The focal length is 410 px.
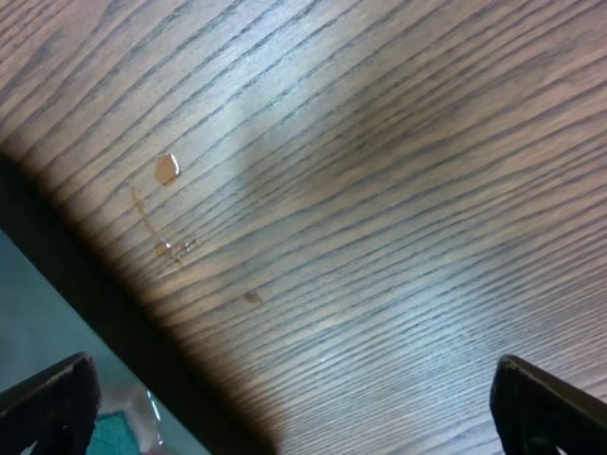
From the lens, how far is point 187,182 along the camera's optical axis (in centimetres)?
19.7

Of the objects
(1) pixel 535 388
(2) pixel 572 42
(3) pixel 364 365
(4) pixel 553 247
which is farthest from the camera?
(3) pixel 364 365

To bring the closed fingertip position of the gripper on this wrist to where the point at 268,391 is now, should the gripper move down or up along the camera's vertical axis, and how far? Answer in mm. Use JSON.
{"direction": "down", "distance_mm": 61}

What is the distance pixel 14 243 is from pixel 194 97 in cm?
9.8

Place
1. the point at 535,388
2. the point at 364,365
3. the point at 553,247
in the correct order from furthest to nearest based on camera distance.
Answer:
1. the point at 364,365
2. the point at 553,247
3. the point at 535,388

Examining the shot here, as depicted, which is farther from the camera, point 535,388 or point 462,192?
point 462,192

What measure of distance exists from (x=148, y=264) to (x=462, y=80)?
17.5 cm

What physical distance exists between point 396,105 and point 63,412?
0.530 feet

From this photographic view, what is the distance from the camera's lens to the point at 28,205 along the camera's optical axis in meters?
0.189

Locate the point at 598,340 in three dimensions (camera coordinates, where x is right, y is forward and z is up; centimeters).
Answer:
(15.3, 21.5, -5.9)

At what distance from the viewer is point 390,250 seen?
0.204 m

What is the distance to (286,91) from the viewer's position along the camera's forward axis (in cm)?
18.1

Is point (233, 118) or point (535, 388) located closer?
point (535, 388)

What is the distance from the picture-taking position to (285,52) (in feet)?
0.576

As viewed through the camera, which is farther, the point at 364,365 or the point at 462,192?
the point at 364,365

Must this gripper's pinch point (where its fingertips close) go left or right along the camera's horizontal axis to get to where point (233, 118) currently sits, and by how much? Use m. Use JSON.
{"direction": "left", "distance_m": 0.030}

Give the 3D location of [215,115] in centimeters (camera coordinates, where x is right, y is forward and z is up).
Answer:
(-4.0, 18.6, 5.1)

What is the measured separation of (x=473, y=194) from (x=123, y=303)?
7.22 inches

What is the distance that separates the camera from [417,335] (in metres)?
0.219

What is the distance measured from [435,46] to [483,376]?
0.172m

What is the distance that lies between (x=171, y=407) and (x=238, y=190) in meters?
0.111

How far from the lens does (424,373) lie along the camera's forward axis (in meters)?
0.228

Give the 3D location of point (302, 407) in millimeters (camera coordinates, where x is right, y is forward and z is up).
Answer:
(-1, 241, -106)

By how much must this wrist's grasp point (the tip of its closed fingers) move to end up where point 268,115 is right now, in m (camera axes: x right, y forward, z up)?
(-0.013, 0.090, 0.085)

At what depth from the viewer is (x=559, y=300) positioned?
0.208 meters

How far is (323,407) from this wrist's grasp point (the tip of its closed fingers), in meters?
0.162

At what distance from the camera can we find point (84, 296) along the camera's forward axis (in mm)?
188
